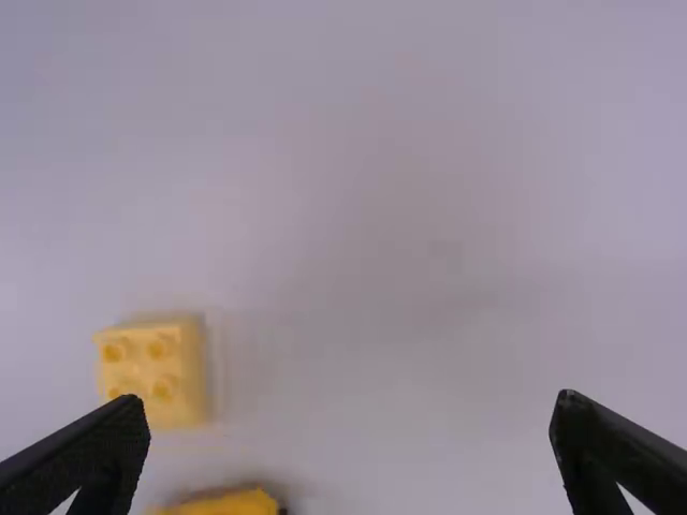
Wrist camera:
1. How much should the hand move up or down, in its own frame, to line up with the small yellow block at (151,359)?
Shift 2.9 cm down.
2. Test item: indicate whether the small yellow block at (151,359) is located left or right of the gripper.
Easy: left.
